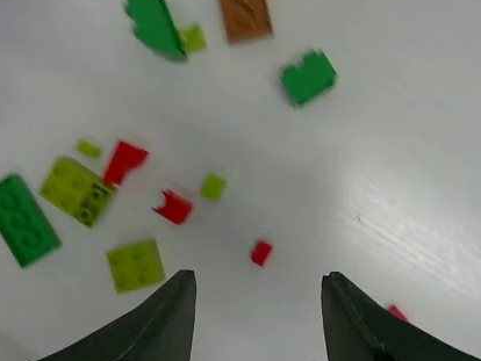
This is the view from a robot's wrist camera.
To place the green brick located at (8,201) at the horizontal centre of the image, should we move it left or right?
right
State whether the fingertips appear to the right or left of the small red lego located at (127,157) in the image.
right
